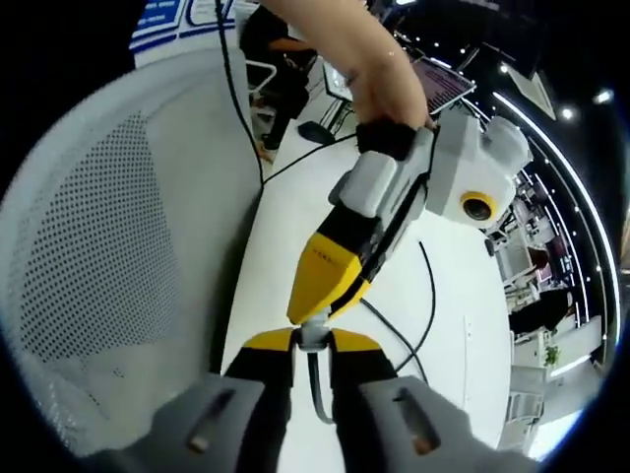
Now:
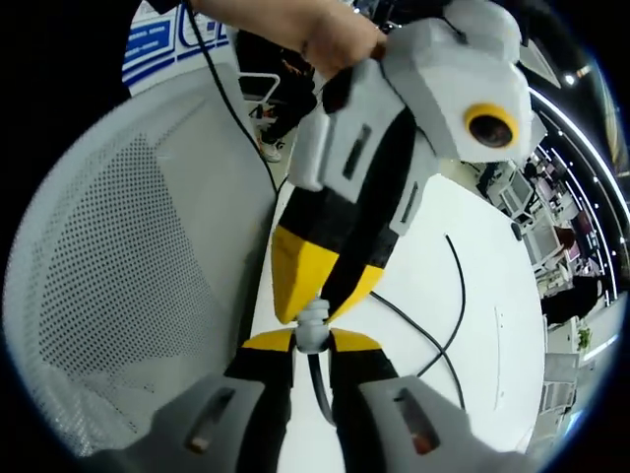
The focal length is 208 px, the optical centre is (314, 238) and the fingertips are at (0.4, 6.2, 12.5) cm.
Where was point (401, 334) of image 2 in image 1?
[378, 334]
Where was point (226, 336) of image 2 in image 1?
[205, 324]
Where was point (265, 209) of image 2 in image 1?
[249, 200]
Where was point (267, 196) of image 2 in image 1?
[253, 189]
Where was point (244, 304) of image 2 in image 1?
[222, 291]
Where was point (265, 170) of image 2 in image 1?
[257, 162]
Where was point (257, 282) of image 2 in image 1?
[235, 272]
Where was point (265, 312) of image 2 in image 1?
[243, 302]
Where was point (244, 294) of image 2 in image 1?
[222, 281]
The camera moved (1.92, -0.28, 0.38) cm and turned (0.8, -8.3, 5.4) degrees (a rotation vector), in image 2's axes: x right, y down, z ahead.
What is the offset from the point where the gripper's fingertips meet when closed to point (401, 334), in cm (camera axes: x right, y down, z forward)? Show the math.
Match in image 1: (378, 334)
Lens distortion: too large to triangulate
Depth ~ 27.5 cm
Right of the camera ~ 13.3 cm
Down from the camera ~ 14.7 cm
From the fingertips = (right, down, depth) - fingertips = (13.3, 14.7, 27.5) - (0.4, 6.2, 12.5) = (12.9, 8.5, 15.0) cm
Between the fingers? no
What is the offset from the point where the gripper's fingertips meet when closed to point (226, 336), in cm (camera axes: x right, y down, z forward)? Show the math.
Match in image 1: (205, 324)
Lens distortion: too large to triangulate
Depth ~ 21.5 cm
Right of the camera ~ -10.6 cm
Down from the camera ~ 11.8 cm
From the fingertips = (right, down, depth) - fingertips = (-10.6, 11.8, 21.5) - (0.4, 6.2, 12.5) = (-11.0, 5.6, 9.0) cm
Between the fingers? no
